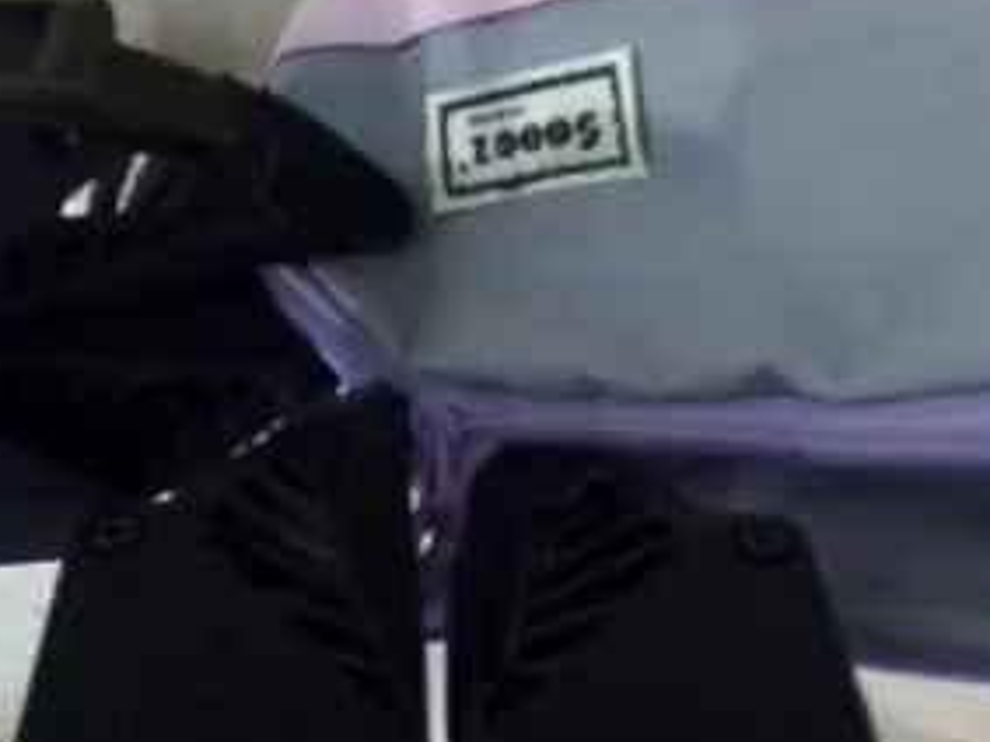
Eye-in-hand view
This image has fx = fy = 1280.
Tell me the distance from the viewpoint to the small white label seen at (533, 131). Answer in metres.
0.209

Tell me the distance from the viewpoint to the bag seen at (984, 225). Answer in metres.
0.171

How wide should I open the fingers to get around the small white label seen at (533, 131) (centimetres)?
2.0

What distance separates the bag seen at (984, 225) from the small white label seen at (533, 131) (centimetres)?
7.2

